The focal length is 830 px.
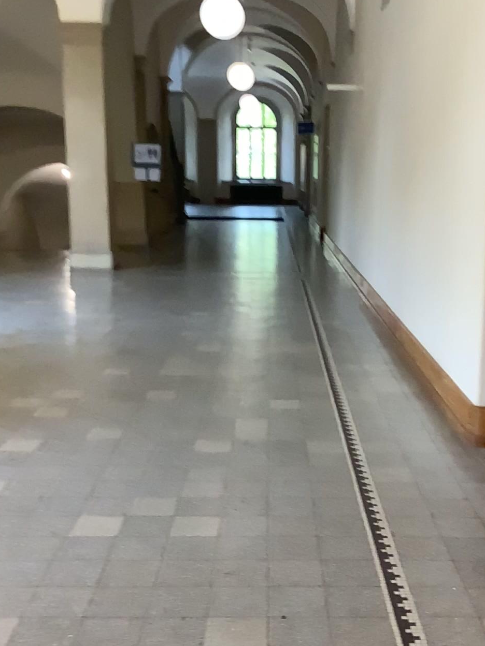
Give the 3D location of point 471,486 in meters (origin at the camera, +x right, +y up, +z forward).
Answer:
(1.06, -0.76, 3.76)

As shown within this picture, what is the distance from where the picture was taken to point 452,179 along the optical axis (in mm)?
4676

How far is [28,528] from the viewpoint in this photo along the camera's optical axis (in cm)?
334

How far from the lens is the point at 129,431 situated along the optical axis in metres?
4.47

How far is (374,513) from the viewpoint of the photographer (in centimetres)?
346

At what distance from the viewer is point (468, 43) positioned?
4.46 m

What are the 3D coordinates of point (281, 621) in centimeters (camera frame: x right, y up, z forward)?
(13, -97, 265)

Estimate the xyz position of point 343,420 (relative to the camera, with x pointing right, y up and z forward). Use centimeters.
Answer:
(57, -55, 462)

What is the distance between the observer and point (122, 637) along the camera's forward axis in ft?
8.43

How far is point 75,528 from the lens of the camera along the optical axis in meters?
3.33

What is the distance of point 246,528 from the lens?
333 centimetres

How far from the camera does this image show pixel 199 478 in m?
3.85
